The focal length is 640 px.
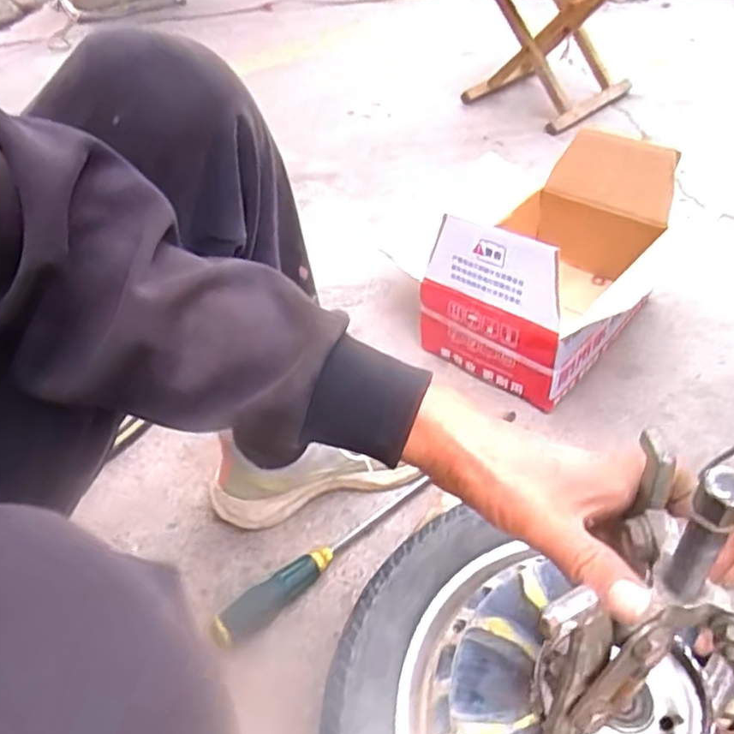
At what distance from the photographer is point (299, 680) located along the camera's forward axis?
1.950 ft

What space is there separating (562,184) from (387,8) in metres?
1.495

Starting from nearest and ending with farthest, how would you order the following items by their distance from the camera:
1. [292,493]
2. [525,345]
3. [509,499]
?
1. [509,499]
2. [292,493]
3. [525,345]

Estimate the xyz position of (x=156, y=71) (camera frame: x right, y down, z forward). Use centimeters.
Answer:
(-11.9, -16.7, 35.6)

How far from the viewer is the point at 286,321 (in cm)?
34.1

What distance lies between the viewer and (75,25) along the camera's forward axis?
2.137 metres

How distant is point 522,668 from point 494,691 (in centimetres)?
2.3

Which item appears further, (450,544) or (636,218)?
(636,218)

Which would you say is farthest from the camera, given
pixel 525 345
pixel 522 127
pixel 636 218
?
pixel 522 127

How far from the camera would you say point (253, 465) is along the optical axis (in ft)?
2.167

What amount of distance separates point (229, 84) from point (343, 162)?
1.053 metres

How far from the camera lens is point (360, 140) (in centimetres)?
142.6

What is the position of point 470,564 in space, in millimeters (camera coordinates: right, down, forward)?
(80, 151, 494)

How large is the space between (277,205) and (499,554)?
0.314 meters

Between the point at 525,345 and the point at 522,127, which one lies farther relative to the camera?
the point at 522,127

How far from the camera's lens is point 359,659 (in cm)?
44.9

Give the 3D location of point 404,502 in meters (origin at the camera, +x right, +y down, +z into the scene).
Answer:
(0.043, 0.153, 0.729)

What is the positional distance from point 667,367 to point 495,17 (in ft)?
4.472

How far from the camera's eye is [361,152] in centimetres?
136.0

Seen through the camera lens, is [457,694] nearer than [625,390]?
Yes

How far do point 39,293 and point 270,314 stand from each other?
0.111m

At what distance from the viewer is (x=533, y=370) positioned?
78.2cm

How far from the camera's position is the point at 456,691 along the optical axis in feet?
1.359
